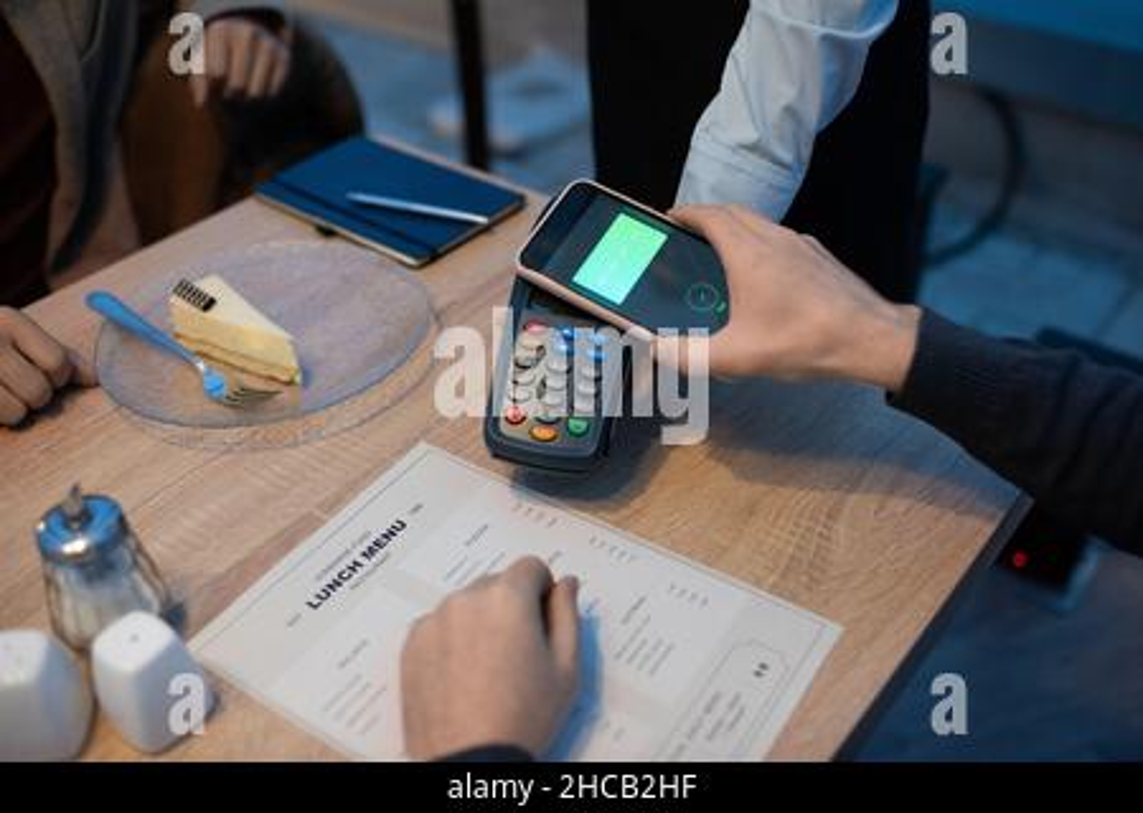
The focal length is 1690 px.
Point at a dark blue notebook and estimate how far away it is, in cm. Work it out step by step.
Location: (389, 181)
Edges: (262, 184), (516, 209)
Apparent size = √((516 - 262)² + (209 - 184)²) = 255 px
Real size ≈ 18.5 cm
Depth = focal length · real size / apparent size = 1690 · 18.5 / 255 = 122.6 cm
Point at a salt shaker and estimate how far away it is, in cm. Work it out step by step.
Location: (95, 567)
Edges: (72, 489), (110, 623)
Apparent size = √((110 - 72)² + (623 - 489)²) = 139 px
Real size ≈ 7.2 cm
Depth = focal length · real size / apparent size = 1690 · 7.2 / 139 = 87.5 cm
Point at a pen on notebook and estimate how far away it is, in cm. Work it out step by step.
Location: (417, 209)
Edges: (346, 194), (486, 222)
Apparent size = √((486 - 346)² + (222 - 194)²) = 143 px
Real size ≈ 10.1 cm
Depth = focal length · real size / apparent size = 1690 · 10.1 / 143 = 119.4 cm
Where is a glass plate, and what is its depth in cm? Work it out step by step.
Location: (328, 334)
Edges: (102, 384), (433, 313)
Apparent size = √((433 - 102)² + (384 - 313)²) = 339 px
Real size ≈ 21.6 cm
Depth = focal length · real size / apparent size = 1690 · 21.6 / 339 = 107.7 cm
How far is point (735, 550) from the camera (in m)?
0.942
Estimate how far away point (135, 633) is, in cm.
84.3
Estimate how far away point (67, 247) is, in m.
1.450
